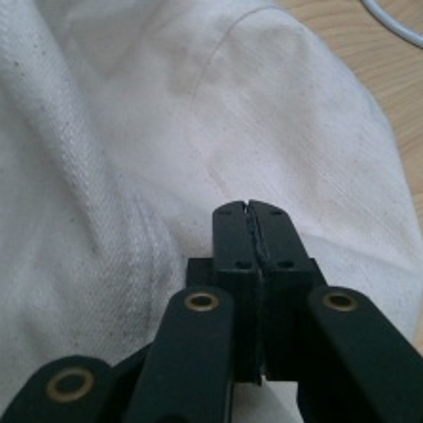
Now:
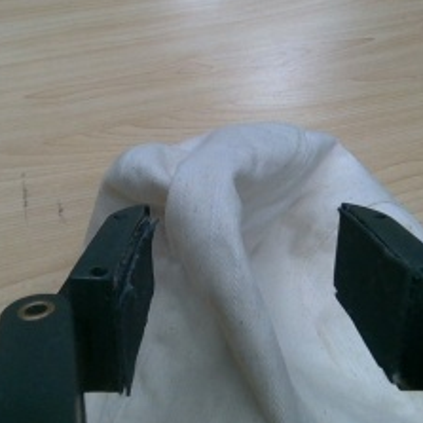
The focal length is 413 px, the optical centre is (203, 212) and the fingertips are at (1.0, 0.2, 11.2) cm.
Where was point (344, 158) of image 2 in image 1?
out of view
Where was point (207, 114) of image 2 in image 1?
out of view
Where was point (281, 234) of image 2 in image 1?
[154, 66]
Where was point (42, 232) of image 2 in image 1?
out of view
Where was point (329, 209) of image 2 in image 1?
[205, 23]
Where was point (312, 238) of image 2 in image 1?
[190, 64]
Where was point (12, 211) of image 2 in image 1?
out of view
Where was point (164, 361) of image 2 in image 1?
out of view
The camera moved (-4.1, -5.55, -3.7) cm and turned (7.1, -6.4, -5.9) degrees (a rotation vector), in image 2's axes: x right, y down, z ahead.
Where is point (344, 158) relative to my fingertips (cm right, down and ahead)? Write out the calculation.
In image 1: out of view, so can't triangulate
Estimated depth ≈ 24.2 cm
Right of the camera = (x - centre x) · depth / focal length = (344 - 203) · 24.2 / 413 = 8.3 cm
Down from the camera = (y - centre y) · depth / focal length = (158 - 212) · 24.2 / 413 = -3.2 cm
From the fingertips = (right, down, depth) - fingertips = (8.3, -3.2, 24.2) - (1.0, 0.2, 11.2) = (7.3, -3.4, 13.0) cm
Between the fingers? no
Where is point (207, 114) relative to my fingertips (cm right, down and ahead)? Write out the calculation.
In image 1: out of view, so can't triangulate
Estimated depth ≈ 32.2 cm
Right of the camera = (x - centre x) · depth / focal length = (207 - 203) · 32.2 / 413 = 0.3 cm
Down from the camera = (y - centre y) · depth / focal length = (114 - 212) · 32.2 / 413 = -7.6 cm
From the fingertips = (right, down, depth) - fingertips = (0.3, -7.6, 32.2) - (1.0, 0.2, 11.2) = (-0.7, -7.8, 21.0) cm
Between the fingers? no
